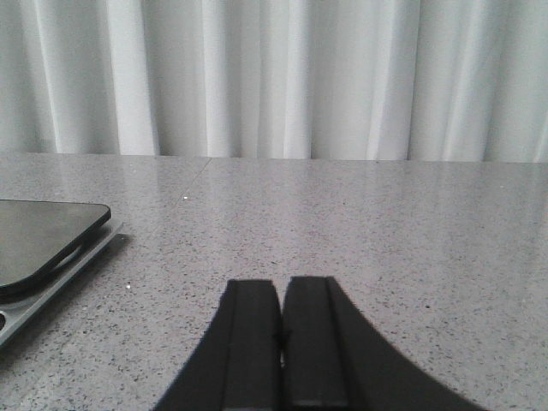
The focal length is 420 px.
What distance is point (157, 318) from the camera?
0.970 ft

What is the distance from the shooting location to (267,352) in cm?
7.7

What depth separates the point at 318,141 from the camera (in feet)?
2.379

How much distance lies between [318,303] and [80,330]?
0.240 meters

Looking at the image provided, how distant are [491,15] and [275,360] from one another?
0.709 meters

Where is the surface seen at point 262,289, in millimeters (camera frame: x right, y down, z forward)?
(-2, 22, 99)

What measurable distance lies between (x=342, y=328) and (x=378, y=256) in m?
0.317

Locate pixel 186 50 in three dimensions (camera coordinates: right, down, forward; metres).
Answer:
(-0.138, -0.236, 0.688)

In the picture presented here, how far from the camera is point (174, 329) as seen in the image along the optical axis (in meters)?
0.286

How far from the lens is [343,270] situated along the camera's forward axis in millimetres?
362

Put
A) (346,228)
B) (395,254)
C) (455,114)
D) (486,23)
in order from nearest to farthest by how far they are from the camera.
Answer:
1. (395,254)
2. (346,228)
3. (486,23)
4. (455,114)

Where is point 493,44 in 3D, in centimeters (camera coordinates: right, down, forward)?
(33.9, -23.1, 65.0)

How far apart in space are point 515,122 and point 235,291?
2.418ft

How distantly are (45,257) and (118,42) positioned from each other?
476 millimetres

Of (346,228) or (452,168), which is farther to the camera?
(452,168)

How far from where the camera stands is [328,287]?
10.3 cm

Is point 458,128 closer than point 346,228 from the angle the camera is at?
No

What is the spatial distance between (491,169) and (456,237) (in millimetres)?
290

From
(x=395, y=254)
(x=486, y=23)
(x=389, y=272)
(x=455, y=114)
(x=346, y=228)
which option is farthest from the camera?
(x=455, y=114)

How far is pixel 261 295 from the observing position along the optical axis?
0.097 metres

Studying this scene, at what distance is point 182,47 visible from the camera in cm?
68.8

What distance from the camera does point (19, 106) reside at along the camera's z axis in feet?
2.443

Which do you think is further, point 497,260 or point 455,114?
point 455,114
